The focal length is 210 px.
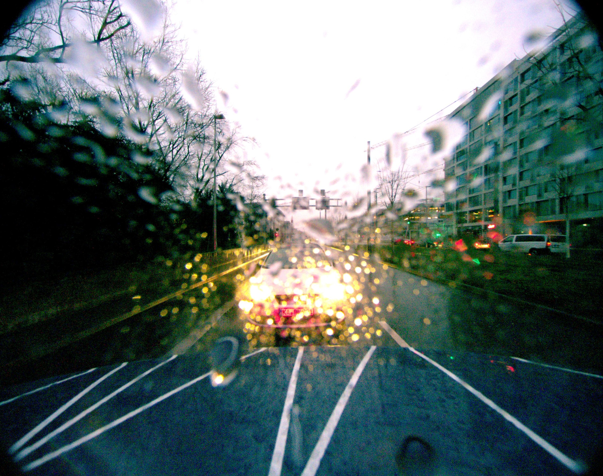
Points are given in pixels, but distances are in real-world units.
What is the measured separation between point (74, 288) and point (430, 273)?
10.6 meters

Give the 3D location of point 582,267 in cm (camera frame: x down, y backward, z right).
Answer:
(125, -970, 1281)

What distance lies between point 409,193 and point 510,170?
1618 inches

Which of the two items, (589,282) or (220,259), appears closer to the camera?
(589,282)

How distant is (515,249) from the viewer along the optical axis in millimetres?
18912

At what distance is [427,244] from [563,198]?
51.7ft

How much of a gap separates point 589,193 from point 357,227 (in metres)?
32.5

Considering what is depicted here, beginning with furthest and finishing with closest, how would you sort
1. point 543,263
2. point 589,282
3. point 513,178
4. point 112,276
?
point 513,178 > point 543,263 > point 589,282 > point 112,276

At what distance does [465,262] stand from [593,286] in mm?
5895

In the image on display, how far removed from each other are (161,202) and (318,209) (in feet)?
69.3

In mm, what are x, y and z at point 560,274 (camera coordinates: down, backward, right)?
(1276, -7864, 9573)

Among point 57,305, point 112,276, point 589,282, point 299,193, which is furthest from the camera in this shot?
point 299,193

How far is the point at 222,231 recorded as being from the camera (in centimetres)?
2028

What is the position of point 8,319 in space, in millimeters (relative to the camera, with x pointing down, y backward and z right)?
(1247, -3316, -4609)

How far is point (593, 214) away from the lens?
27503mm

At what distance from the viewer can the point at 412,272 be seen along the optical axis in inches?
342

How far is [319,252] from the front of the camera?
524 cm

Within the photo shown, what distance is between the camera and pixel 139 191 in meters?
9.11

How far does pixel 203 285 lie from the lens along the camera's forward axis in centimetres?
771

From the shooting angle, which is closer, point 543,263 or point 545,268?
point 545,268

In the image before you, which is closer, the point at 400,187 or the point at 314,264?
the point at 314,264

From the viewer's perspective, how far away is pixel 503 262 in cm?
1188

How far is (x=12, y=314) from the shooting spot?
132 inches
